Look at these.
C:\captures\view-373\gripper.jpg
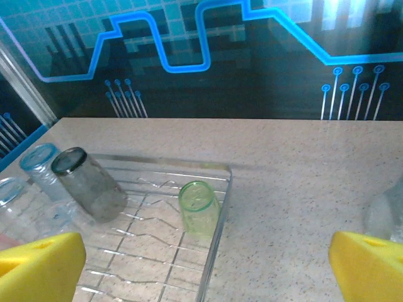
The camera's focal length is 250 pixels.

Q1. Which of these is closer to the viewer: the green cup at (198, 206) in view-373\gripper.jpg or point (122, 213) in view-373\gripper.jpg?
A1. green cup at (198, 206) in view-373\gripper.jpg

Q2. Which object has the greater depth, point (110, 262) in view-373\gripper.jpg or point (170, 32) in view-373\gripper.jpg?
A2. point (170, 32) in view-373\gripper.jpg

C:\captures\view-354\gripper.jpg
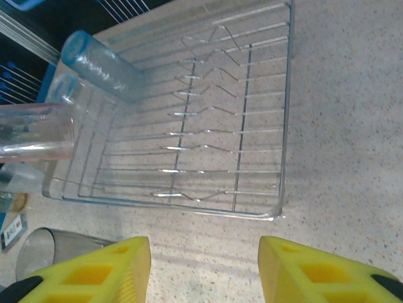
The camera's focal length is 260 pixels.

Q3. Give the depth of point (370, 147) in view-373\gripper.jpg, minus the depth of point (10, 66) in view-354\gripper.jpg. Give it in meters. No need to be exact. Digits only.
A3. -0.26

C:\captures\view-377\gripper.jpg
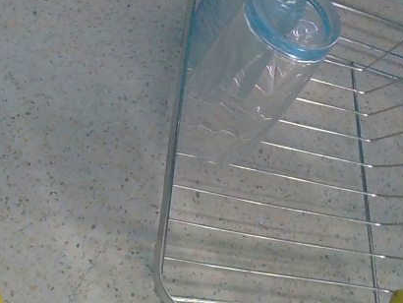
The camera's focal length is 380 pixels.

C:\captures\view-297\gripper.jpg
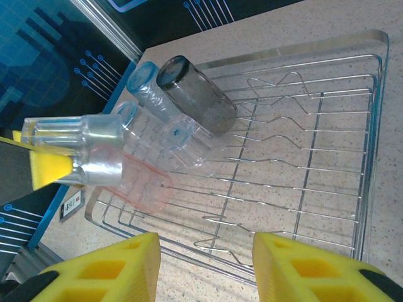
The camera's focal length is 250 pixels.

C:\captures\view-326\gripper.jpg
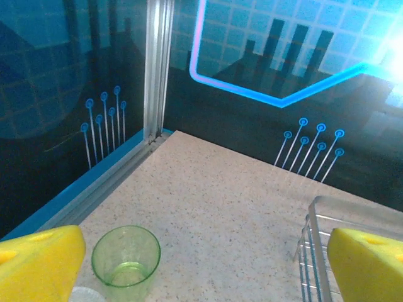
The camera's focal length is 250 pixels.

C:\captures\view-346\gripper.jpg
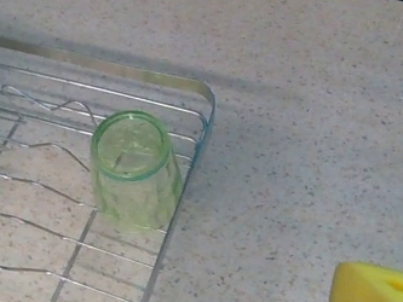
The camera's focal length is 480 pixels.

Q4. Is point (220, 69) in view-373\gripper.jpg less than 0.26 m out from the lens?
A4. no

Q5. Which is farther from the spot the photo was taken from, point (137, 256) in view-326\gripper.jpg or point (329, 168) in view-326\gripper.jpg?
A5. point (329, 168) in view-326\gripper.jpg

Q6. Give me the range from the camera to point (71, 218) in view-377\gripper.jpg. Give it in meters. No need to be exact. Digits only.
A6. 0.30

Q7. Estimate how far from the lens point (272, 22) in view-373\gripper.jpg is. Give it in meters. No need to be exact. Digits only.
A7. 0.49

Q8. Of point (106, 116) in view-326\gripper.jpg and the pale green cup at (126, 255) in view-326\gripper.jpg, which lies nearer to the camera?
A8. pale green cup at (126, 255) in view-326\gripper.jpg

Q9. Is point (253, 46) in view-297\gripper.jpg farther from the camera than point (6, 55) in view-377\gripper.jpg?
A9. yes

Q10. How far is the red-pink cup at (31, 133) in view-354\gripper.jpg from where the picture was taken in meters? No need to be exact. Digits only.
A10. 0.33

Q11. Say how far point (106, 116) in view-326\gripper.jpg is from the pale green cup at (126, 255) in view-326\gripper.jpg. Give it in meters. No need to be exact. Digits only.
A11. 0.27

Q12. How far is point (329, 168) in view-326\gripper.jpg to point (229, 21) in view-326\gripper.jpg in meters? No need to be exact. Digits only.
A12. 0.37

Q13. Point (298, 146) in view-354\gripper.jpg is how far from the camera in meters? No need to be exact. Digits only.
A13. 0.36

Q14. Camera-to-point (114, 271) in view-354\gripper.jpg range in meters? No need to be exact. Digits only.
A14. 0.07

